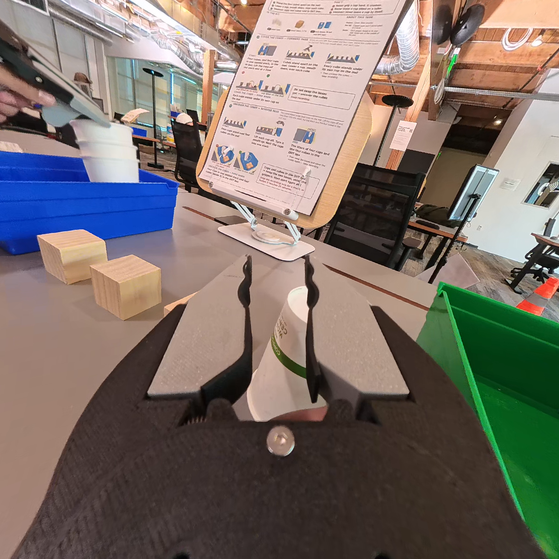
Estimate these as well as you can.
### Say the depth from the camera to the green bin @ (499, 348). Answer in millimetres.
297 mm

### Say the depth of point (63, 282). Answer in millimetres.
301 mm

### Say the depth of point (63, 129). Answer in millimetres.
1847 mm

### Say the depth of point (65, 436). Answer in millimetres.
164 mm

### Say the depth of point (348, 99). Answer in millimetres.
414 mm

